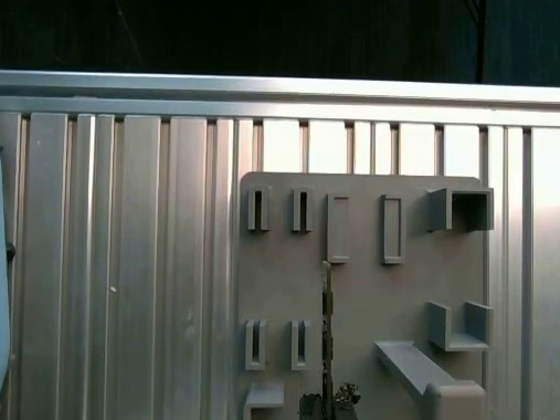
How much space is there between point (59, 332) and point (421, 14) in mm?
1198

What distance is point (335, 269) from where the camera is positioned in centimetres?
36.4

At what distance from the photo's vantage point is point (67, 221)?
14.74 inches

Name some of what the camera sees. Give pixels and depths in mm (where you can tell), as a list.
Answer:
- holder plate (365,290): 363 mm
- ram (326,313)

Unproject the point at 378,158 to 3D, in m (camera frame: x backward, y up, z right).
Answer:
(-0.377, 0.044, 0.085)

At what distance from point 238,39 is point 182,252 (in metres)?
0.96

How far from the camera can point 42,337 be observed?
14.49 inches

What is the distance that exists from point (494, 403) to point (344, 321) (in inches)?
5.92

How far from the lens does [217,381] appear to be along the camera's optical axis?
14.33 inches

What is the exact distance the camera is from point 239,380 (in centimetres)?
36.2

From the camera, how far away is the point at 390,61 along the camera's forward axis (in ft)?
3.91

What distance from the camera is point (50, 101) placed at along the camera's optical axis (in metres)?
0.38

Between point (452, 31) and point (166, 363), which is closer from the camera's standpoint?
point (166, 363)

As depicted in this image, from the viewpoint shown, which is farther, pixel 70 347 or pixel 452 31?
pixel 452 31

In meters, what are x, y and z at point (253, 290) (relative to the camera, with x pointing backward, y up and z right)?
(-0.364, -0.067, -0.022)

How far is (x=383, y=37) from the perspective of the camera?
1.20 meters

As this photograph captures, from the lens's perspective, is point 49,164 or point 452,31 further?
point 452,31

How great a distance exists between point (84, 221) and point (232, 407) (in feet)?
0.66
